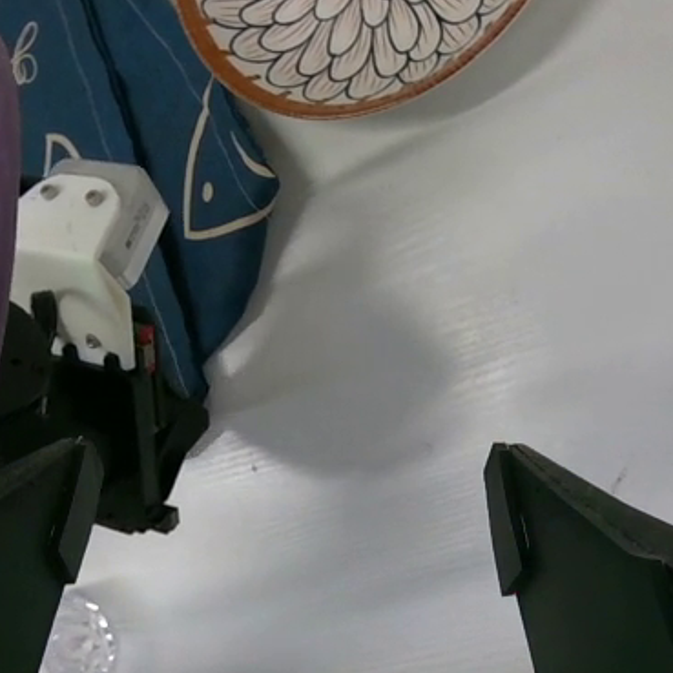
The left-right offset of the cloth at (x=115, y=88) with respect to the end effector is 11.8 centimetres to the left.
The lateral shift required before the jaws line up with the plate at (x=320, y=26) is 0.5 centimetres to the right.
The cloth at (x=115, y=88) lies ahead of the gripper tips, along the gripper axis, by 32.4 centimetres.
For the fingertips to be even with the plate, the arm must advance 29.3 centimetres.
